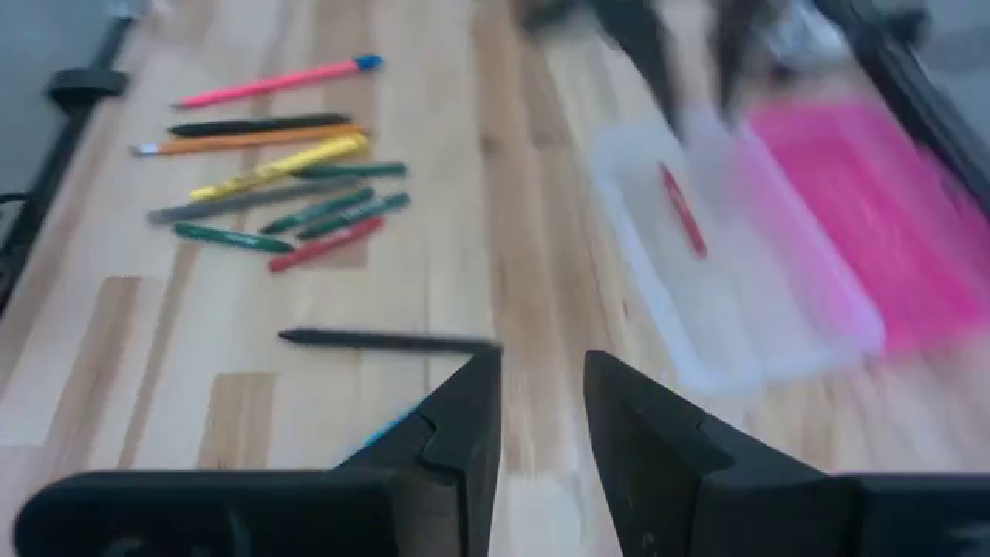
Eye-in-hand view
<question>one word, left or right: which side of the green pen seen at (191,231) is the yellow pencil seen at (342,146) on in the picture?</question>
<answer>Right</answer>
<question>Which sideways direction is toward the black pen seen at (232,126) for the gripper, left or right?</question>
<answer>Left</answer>
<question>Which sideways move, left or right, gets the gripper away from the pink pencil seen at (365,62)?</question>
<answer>Right</answer>
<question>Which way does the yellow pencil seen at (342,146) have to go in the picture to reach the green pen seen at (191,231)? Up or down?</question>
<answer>Down</answer>
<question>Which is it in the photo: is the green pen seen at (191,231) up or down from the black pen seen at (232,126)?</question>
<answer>Down</answer>
